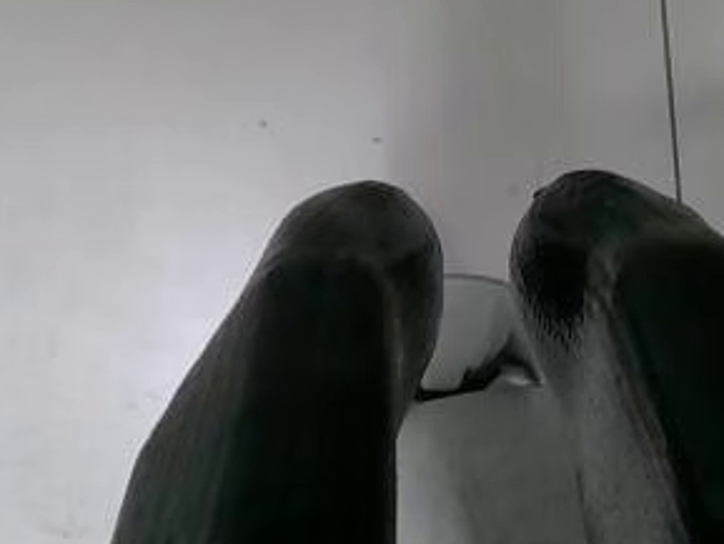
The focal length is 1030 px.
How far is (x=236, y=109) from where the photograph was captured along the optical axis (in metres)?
0.631

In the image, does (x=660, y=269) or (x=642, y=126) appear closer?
(x=660, y=269)

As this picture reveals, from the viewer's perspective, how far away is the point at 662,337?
0.229 ft

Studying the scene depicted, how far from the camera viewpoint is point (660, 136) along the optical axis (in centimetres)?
64.5

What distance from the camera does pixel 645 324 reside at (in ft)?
0.233

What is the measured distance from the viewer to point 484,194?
643 mm

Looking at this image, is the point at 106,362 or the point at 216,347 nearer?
the point at 216,347

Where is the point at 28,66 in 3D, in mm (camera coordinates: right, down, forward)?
(-207, -128, 626)

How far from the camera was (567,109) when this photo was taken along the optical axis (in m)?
0.643

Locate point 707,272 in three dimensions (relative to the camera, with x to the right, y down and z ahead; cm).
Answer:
(2.5, 0.0, 7.3)

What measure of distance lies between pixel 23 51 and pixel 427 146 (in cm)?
25.8

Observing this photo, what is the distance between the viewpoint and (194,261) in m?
0.640

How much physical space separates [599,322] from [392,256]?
0.017 meters

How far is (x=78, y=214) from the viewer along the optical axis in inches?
25.03

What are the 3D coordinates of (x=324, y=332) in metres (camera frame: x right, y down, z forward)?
(-0.002, 0.004, 0.069)

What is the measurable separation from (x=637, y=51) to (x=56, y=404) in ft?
1.410

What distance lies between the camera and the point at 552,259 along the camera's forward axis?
0.087m

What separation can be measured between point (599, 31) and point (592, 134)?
0.067m

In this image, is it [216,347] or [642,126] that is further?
[642,126]

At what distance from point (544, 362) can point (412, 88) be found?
55.3 centimetres
